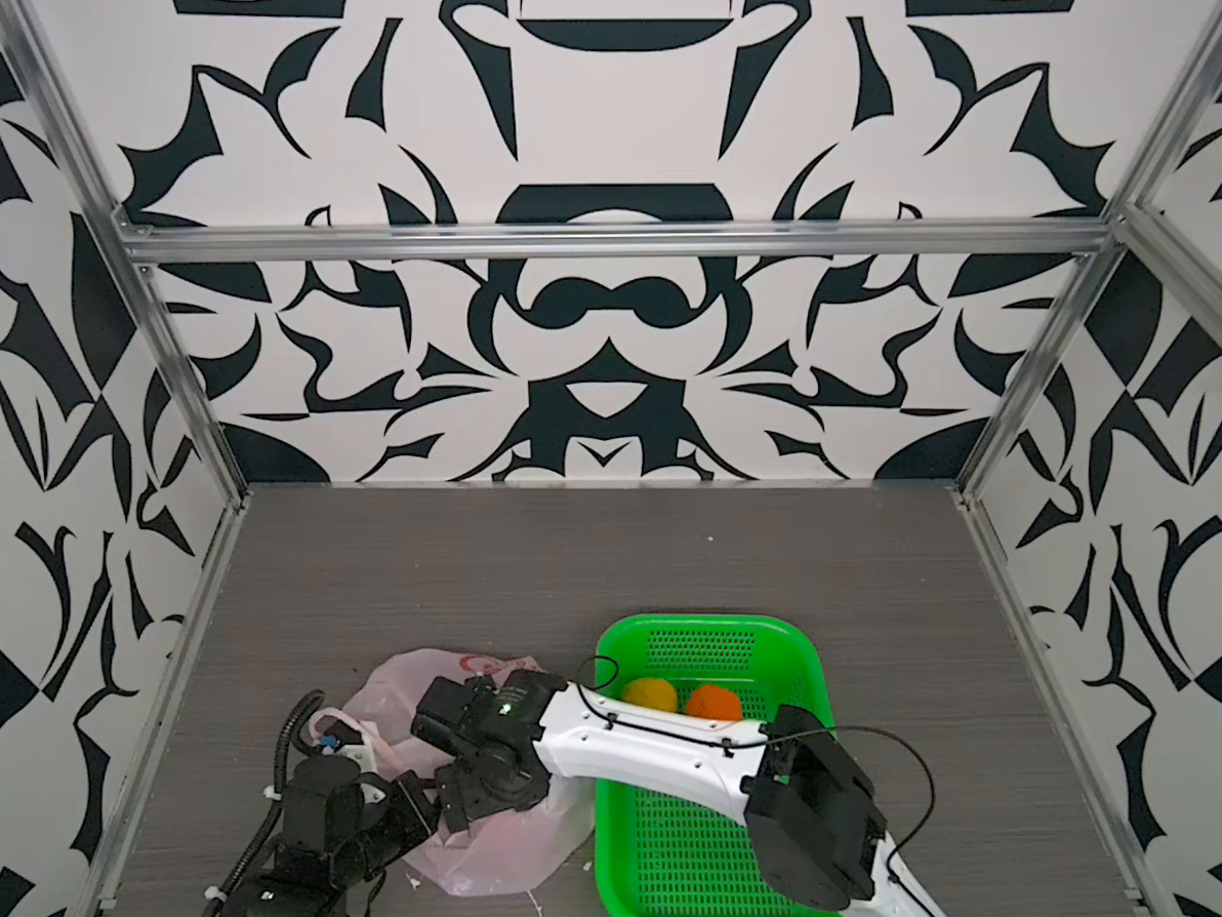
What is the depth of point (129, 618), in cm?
101.1
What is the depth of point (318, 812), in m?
0.64
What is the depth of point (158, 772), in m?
0.96
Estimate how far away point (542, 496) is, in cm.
127.3
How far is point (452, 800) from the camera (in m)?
0.80
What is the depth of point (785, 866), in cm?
54.2
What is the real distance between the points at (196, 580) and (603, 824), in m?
0.77
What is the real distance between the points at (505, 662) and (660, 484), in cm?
46.9
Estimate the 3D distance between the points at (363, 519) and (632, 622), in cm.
53.4
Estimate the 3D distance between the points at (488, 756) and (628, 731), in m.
0.12
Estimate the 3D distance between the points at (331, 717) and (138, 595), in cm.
42.5
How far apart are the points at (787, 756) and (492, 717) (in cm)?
23.6
